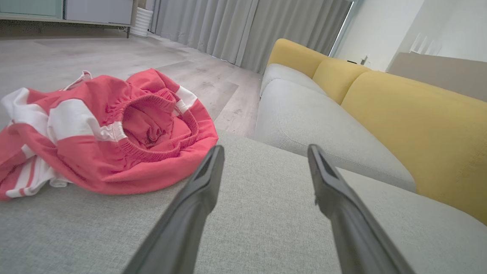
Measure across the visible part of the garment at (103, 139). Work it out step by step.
Real size ≈ 12.6 cm
Edges: (100, 76), (106, 193)
Size in pixels = √((106 − 100)² + (193 − 76)²) = 117 px
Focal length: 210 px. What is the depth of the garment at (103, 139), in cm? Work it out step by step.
Depth = focal length × real size ÷ size in pixels = 210 × 12.6 ÷ 117 = 22.6 cm
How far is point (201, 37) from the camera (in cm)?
339.7
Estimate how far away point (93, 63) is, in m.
1.47
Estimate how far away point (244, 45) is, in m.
3.43
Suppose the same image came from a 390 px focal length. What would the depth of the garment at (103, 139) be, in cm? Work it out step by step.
Depth = focal length × real size ÷ size in pixels = 390 × 12.6 ÷ 117 = 42.0 cm
